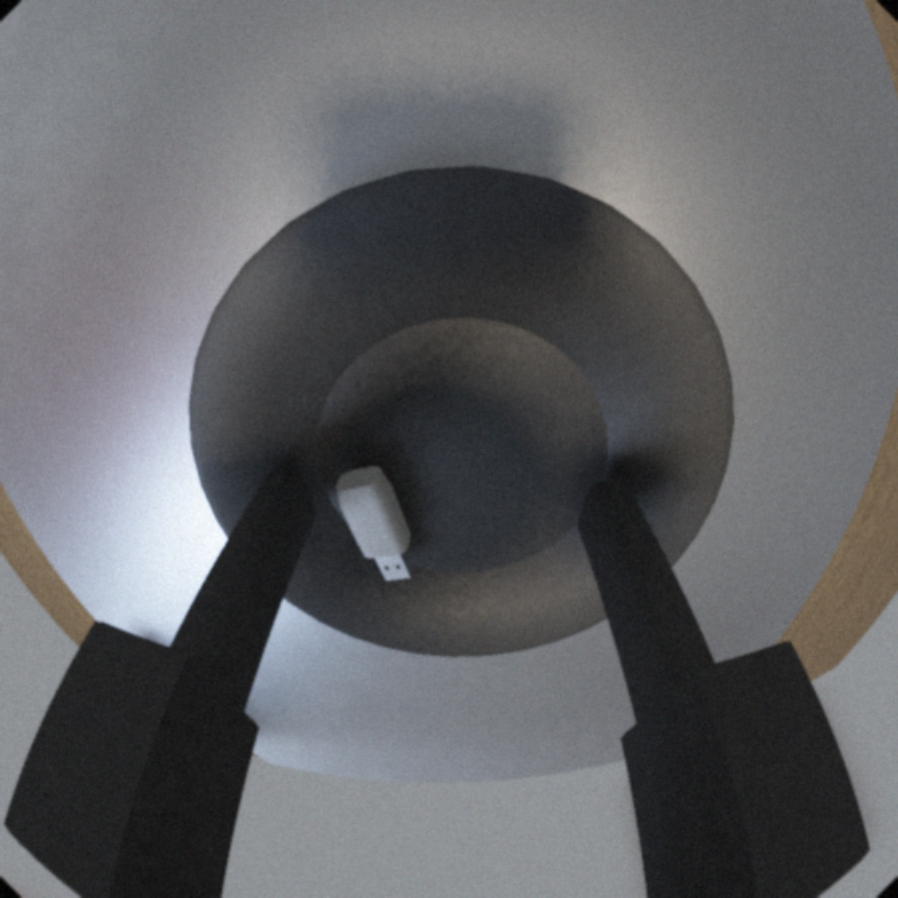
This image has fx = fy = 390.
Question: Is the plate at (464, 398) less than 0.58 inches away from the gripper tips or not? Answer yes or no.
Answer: No

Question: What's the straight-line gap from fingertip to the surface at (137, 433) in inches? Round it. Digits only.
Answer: 4

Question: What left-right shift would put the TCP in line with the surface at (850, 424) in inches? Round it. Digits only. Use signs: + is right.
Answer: 7

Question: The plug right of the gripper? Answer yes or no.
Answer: No

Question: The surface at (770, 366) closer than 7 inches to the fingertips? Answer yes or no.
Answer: Yes

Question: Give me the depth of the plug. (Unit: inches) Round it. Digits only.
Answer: 4

